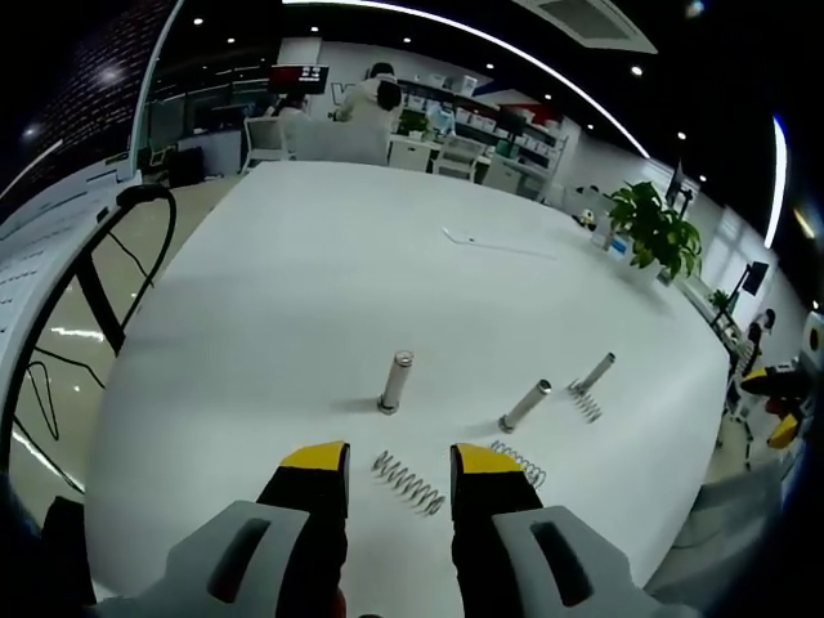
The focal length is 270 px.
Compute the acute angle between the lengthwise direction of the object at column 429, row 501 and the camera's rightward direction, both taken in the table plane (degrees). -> Around 40 degrees.
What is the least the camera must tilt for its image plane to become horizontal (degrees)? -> Around 52 degrees.
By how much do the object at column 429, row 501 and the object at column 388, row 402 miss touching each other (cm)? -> Around 3.3 centimeters.
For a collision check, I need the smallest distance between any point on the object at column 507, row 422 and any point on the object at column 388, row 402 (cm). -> Around 8.5 centimeters.
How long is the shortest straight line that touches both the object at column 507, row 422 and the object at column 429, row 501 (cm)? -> Around 7.9 centimeters.
